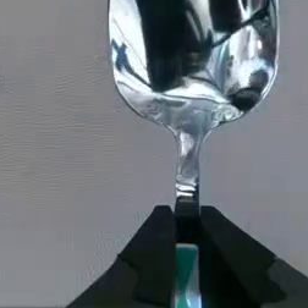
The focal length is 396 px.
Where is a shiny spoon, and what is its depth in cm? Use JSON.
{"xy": [192, 22], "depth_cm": 10.0}
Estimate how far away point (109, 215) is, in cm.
20.6
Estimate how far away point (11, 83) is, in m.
0.186
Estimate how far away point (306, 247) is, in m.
0.237
